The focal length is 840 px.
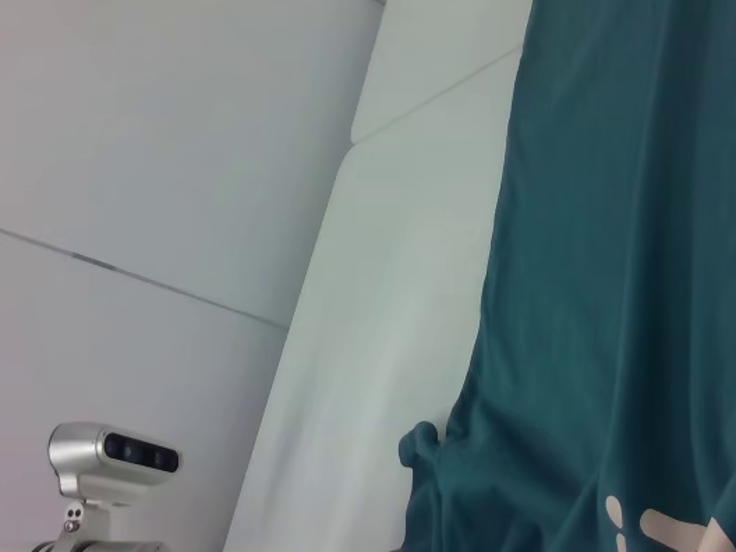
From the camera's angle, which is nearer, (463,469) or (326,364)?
(463,469)

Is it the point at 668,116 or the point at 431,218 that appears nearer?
the point at 668,116

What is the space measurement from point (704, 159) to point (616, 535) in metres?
0.181

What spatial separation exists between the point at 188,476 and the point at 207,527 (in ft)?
0.200

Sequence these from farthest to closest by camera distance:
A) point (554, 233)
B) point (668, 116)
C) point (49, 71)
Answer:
1. point (49, 71)
2. point (554, 233)
3. point (668, 116)

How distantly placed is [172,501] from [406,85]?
1.668 ft

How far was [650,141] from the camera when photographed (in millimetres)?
434

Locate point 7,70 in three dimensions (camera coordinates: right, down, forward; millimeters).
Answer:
(-366, -209, 865)

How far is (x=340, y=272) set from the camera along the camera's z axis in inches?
32.59

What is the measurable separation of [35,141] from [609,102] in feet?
2.022

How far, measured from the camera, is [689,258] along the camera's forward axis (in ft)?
1.294

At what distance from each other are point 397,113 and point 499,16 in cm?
17.0

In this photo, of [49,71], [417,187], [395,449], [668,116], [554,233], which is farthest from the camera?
[49,71]

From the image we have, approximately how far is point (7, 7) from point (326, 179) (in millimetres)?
376

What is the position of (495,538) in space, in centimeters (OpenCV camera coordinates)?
(6.5, 13.5, 43.7)

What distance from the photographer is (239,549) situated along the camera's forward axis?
0.832m

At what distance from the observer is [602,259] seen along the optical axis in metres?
0.450

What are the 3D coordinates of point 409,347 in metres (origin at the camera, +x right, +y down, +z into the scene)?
(0.031, 0.054, 0.635)

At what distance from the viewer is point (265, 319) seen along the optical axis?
3.171 ft

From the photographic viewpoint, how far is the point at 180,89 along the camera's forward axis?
36.60 inches

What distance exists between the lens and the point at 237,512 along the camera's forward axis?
34.42 inches

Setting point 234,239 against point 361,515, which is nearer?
point 361,515

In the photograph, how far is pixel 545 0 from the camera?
23.74 inches
